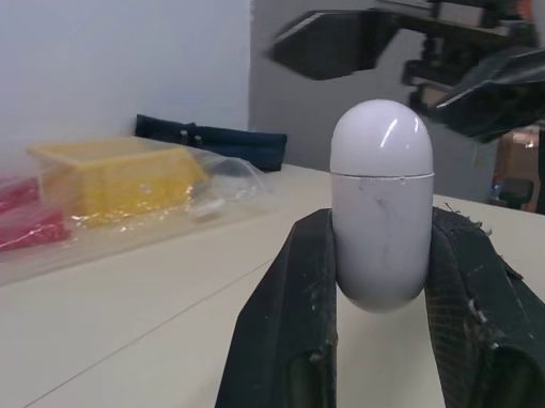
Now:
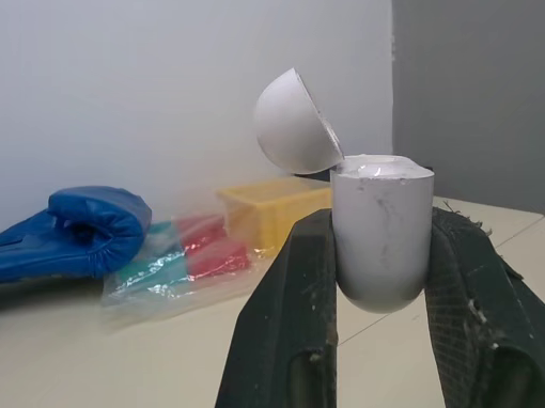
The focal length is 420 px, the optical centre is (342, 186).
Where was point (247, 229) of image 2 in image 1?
[65, 193]
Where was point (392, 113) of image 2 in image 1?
[248, 78]
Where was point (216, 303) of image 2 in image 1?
[16, 281]
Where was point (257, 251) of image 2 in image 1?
[75, 218]
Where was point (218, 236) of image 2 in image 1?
[22, 201]
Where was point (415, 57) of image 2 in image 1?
[273, 21]
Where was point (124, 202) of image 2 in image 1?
out of view
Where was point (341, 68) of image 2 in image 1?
[192, 21]
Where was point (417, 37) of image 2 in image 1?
[277, 0]
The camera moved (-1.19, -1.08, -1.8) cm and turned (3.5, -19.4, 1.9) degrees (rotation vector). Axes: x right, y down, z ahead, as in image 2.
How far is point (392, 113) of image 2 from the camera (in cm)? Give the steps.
In image 1: (248, 78)
Lens distortion: small
With the camera's turn undone = (248, 78) rotated by (-3.5, 19.4, -1.9) degrees = (389, 108)
Disparity in y = 108 - 113 = -5 px, too small to triangulate
Depth by eye ≈ 100.1 cm
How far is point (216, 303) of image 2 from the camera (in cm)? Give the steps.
In image 1: (16, 281)
Lens distortion: too large to triangulate
Depth by eye ≈ 43.5 cm
